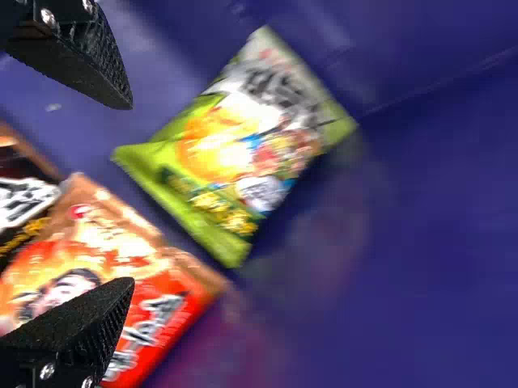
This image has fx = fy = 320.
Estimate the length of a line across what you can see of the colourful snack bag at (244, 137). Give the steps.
Physical size ~ 22.8 cm
Edges: (171, 213), (309, 70)
Size in the image = sqrt((309 - 171)**2 + (213 - 70)**2) = 199 px
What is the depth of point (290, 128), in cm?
35.4
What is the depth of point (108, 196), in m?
0.285
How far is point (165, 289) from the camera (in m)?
0.290
